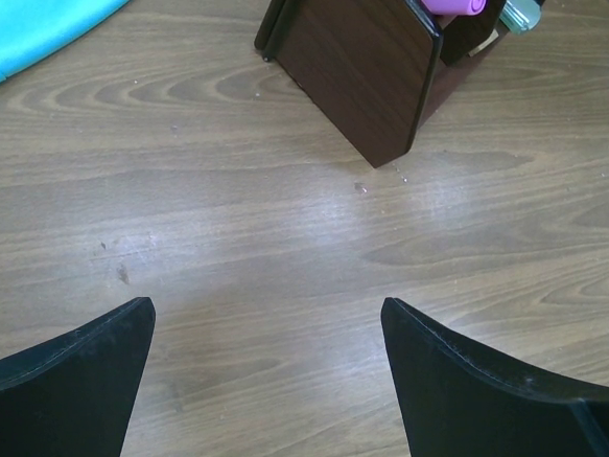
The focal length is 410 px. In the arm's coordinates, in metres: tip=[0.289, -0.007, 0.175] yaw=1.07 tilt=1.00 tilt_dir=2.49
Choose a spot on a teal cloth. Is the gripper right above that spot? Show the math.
Teal cloth: pixel (20, 31)
Where the gripper would land: (226, 303)
Error right in the picture ≈ -0.140 m
Error up in the picture ≈ 0.180 m
Picture right, in the arm's axes = (cos(yaw), sin(yaw)) = (cos(1.07), sin(1.07)) = (0.480, 0.877)
Picture up, in the arm's axes = (-sin(yaw), cos(yaw)) = (-0.877, 0.480)
Move = error right × picture right + error up × picture up = -0.140 × (0.480, 0.877) + 0.180 × (-0.877, 0.480) = (-0.225, -0.036) m
New position = tip + move = (0.289, -0.007) + (-0.225, -0.036) = (0.064, -0.043) m
Distance to move = √((-0.225)² + (-0.036)²) = 0.228 m
Lined up (within 0.02 m)? 0.228 ≥ 0.02, so no
